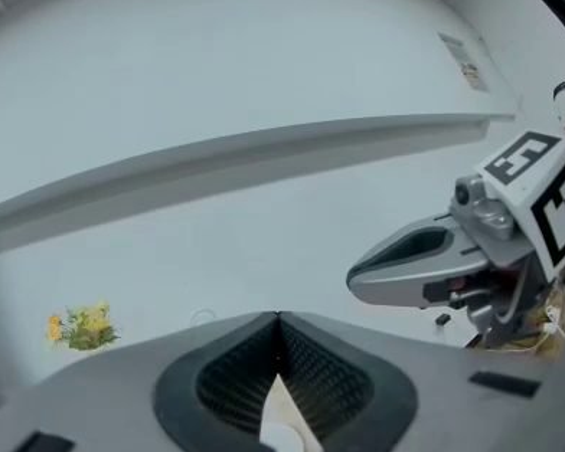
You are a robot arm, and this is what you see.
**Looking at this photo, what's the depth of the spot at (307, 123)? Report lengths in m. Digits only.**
0.747

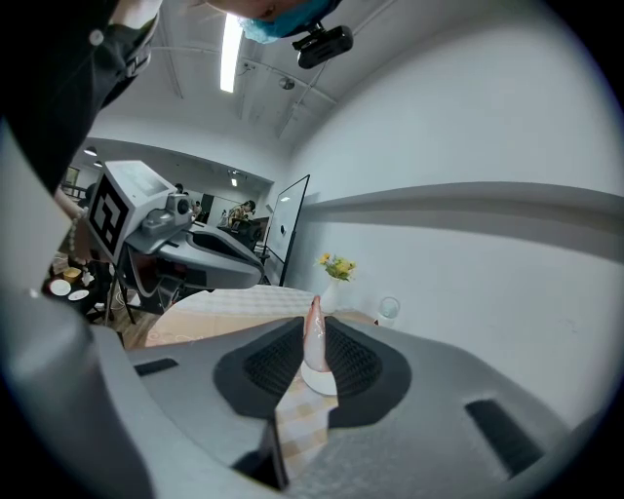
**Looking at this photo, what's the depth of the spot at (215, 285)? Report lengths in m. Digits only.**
0.133

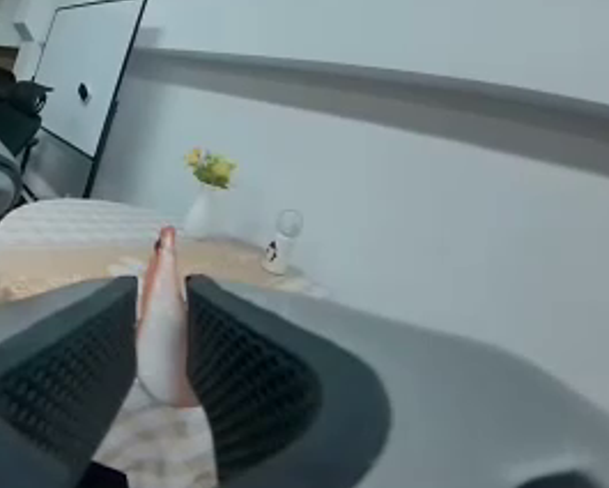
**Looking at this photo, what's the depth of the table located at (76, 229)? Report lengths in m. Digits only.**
0.862

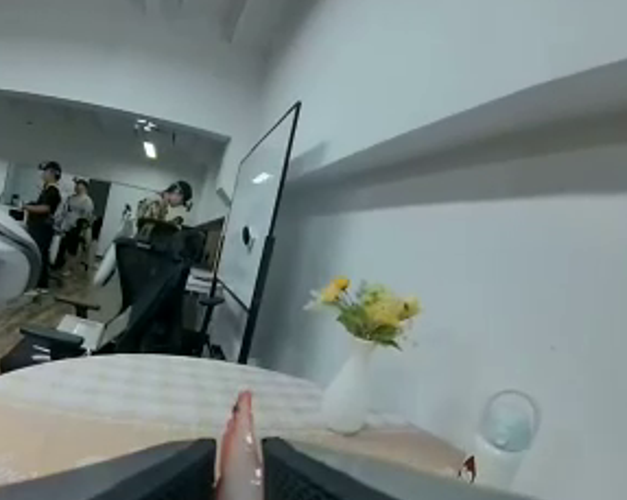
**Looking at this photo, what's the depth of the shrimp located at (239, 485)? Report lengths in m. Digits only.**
0.090

